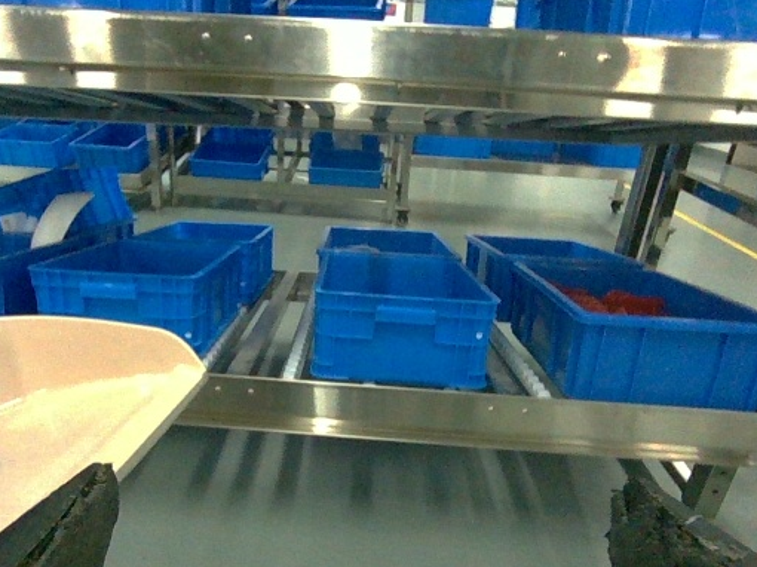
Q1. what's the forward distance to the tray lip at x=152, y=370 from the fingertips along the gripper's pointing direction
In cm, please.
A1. around 26.0 centimetres

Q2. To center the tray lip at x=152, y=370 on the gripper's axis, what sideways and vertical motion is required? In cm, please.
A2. left 12.6 centimetres, down 14.9 centimetres

